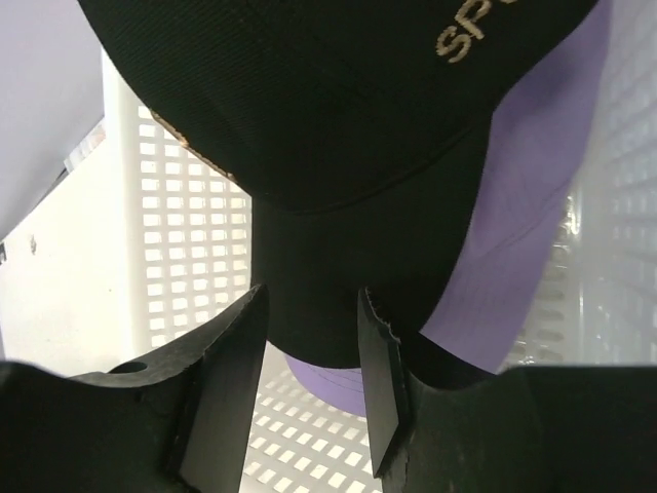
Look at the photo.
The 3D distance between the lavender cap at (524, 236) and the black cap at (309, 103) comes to 4.0 inches.
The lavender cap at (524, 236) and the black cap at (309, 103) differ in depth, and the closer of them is the black cap.
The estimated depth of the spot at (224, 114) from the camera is 4.9 inches.
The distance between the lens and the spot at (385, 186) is 5.2 inches.
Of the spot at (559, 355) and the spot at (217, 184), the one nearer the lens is the spot at (559, 355).
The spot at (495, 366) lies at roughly 7.3 inches from the camera.
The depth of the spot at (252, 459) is 8.1 inches.
